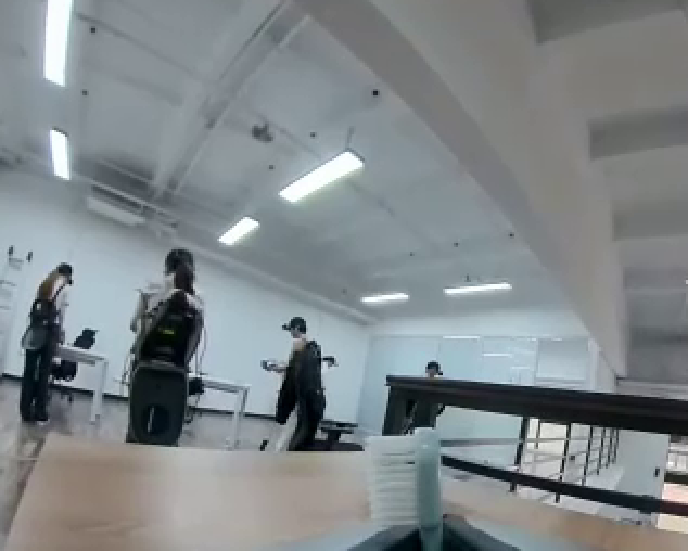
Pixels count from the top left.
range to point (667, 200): 10.0 ft
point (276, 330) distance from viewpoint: 23.6 ft
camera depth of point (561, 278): 8.3 ft
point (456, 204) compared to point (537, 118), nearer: point (537, 118)
